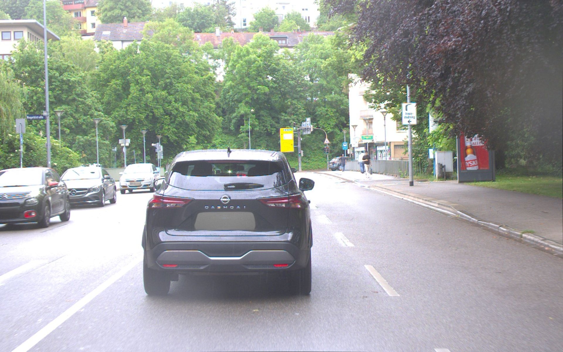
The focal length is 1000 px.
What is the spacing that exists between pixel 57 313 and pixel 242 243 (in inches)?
77.1

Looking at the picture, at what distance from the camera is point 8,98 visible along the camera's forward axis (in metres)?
55.0

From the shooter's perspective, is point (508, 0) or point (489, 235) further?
point (508, 0)

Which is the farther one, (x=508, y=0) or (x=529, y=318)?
(x=508, y=0)

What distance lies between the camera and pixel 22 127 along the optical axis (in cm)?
5470

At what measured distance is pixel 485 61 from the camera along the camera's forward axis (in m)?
21.8

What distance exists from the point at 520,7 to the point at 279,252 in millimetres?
13729

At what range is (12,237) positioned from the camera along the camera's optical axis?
21.4 m

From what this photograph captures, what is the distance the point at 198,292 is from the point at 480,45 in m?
12.8

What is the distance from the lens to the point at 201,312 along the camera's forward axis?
1002cm

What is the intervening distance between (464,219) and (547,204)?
2.96 m

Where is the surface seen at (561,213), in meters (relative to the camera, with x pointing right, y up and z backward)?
(6.28, -0.91, -22.44)

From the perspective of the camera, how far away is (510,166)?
47170 mm

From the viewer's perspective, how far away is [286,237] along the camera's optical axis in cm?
995

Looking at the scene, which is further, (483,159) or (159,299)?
(483,159)

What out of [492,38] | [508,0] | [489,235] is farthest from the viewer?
[492,38]

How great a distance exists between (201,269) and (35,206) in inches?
596

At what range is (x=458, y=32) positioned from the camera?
2270 cm

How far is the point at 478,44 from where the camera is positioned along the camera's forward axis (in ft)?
69.9

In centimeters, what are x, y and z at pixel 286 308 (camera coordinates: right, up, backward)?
(7, -137, -1026)

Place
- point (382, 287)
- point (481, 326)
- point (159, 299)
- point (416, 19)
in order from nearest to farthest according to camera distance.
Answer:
point (481, 326) < point (159, 299) < point (382, 287) < point (416, 19)

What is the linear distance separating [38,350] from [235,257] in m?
2.50

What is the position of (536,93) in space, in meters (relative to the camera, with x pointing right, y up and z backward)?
(6.72, 2.05, -26.27)
